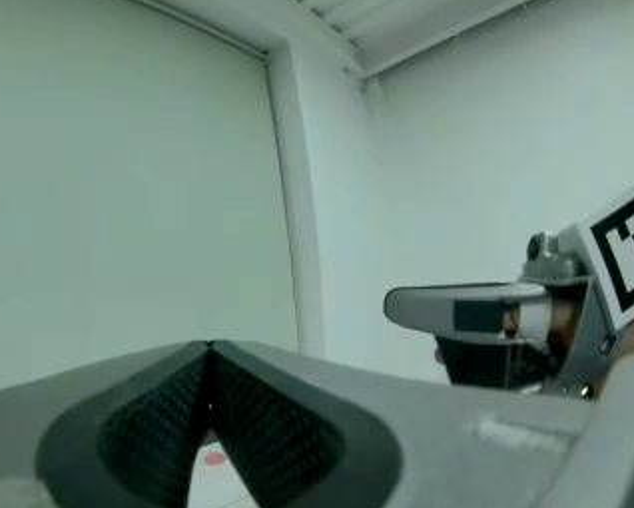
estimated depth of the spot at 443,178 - 211.7cm
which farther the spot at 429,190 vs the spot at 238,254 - The spot at 429,190
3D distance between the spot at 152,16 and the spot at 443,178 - 205.0cm
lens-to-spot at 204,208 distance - 117.4cm
